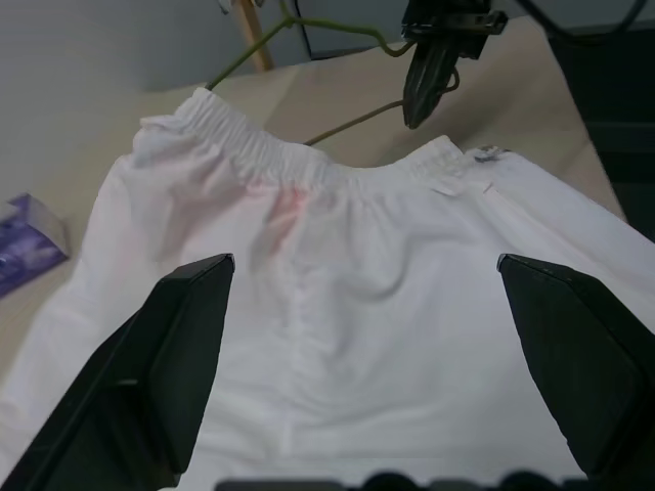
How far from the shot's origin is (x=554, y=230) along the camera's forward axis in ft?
0.870

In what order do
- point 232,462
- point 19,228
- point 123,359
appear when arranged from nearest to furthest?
point 123,359, point 232,462, point 19,228

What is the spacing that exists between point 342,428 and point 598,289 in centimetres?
18.2

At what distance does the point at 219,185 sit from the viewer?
0.302 meters

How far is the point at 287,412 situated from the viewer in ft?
0.774

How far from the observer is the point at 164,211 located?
28.7cm

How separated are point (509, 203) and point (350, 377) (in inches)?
6.64

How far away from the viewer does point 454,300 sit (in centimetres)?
26.2

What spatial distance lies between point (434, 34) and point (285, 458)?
1.031ft

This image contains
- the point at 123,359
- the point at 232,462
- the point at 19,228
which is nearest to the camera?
the point at 123,359

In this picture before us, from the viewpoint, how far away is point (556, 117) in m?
0.400

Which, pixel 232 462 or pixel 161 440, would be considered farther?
pixel 232 462

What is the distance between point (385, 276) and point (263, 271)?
3.57 inches

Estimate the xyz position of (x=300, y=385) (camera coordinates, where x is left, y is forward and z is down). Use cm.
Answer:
(1.6, 24.7, 8.6)

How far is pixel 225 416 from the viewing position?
0.788 feet

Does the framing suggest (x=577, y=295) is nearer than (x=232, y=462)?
Yes

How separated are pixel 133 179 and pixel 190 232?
0.178 feet

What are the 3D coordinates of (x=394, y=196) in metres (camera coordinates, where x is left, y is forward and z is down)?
(-0.056, 0.328, -0.039)

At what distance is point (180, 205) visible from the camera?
0.955 ft

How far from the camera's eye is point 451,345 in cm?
24.2

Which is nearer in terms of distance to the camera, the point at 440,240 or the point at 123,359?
the point at 123,359

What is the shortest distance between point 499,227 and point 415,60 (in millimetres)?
158

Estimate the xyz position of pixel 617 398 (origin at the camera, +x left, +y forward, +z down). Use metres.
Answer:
(-0.047, 0.063, 0.025)
